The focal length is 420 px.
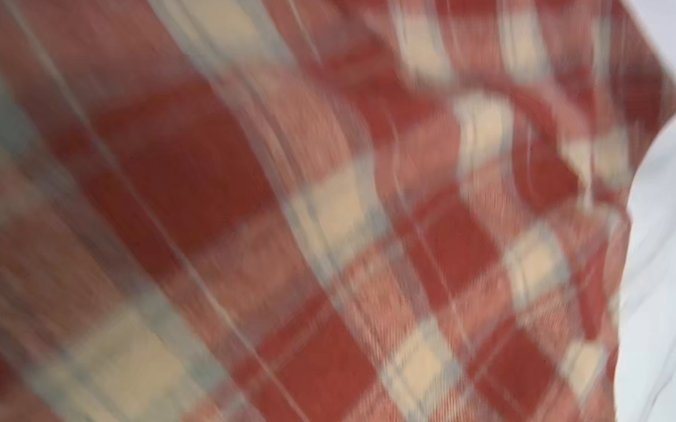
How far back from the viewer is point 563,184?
0.261 m

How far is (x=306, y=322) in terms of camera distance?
0.173m

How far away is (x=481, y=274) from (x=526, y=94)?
11.8 centimetres

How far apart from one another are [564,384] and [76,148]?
0.878 ft

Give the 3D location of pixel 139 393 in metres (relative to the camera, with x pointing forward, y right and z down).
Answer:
(0.146, -0.065, 0.058)

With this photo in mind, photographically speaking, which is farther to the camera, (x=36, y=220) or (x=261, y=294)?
(x=261, y=294)

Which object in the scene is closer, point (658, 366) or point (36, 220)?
point (36, 220)

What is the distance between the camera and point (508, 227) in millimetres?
227

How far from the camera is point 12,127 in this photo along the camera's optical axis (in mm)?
138

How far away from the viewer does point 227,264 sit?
161 millimetres

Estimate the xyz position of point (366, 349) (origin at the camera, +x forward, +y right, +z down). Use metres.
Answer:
(0.185, 0.014, 0.059)

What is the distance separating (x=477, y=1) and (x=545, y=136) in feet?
0.283

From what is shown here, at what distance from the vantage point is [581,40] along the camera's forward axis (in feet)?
1.000

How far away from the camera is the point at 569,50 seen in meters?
0.298

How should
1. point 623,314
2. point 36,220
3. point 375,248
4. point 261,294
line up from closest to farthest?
point 36,220 → point 261,294 → point 375,248 → point 623,314

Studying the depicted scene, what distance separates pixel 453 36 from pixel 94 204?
19.0 cm

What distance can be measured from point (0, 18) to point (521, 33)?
255 millimetres

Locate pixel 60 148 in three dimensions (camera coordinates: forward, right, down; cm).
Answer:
(14.3, -8.0, -1.6)

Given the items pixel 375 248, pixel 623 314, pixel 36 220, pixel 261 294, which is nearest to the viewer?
pixel 36 220

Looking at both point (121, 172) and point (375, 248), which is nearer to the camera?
point (121, 172)

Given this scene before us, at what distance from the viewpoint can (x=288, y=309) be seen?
170mm

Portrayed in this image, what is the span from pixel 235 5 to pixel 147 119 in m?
0.054

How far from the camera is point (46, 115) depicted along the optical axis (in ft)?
0.468
